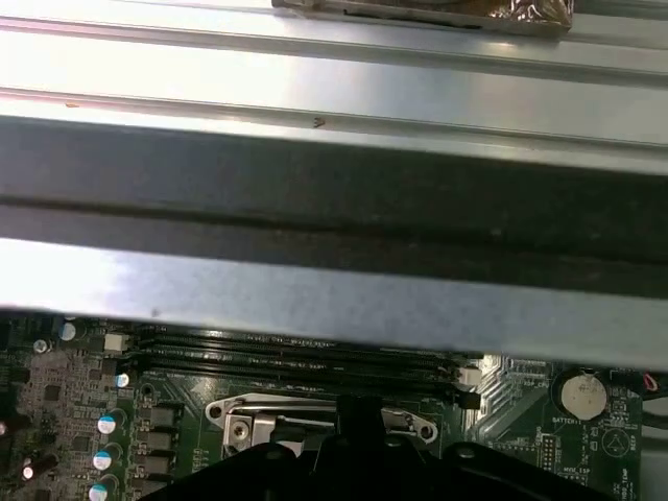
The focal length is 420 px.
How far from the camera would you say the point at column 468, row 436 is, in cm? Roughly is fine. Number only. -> 18
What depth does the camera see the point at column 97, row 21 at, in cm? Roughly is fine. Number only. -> 22
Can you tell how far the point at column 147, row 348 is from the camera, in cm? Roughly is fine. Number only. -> 18
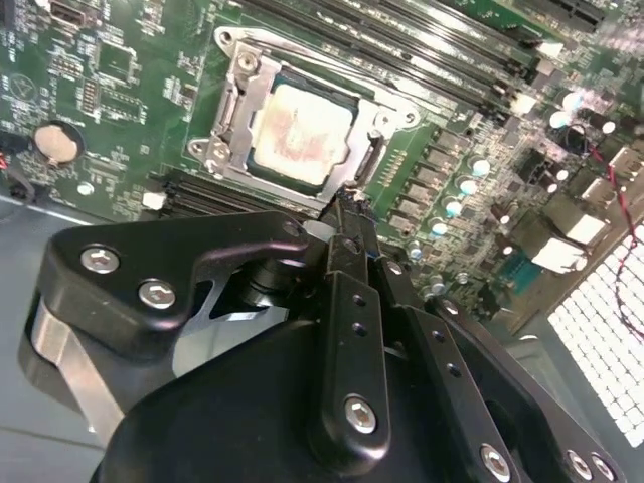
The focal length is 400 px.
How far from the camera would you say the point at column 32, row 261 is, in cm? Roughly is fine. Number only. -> 19
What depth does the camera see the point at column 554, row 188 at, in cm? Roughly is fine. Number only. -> 21
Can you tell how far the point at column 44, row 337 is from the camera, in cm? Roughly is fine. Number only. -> 7
